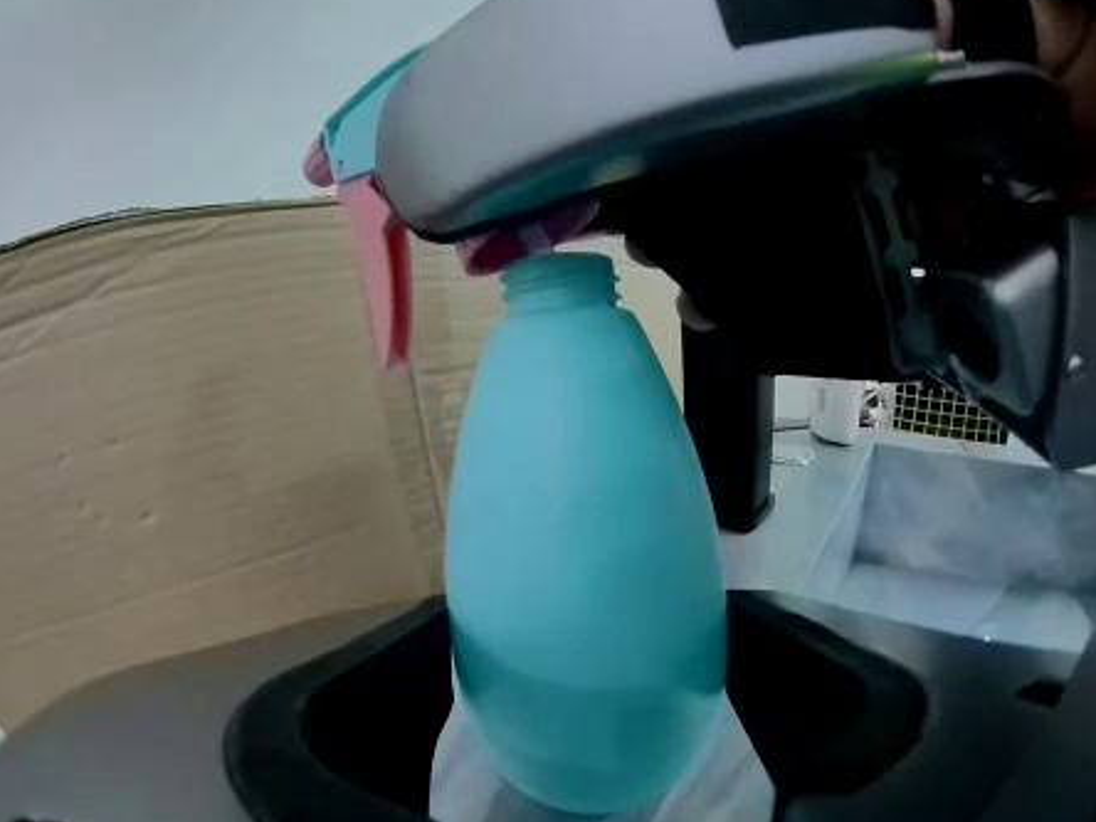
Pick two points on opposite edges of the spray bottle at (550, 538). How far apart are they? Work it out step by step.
True span ≈ 5.4 cm
Endpoints: (445, 550), (715, 520)
Span in the image = √((715 − 445)² + (550 − 520)²) = 272 px
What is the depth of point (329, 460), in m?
0.156
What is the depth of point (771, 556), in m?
0.199
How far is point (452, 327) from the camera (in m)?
0.191
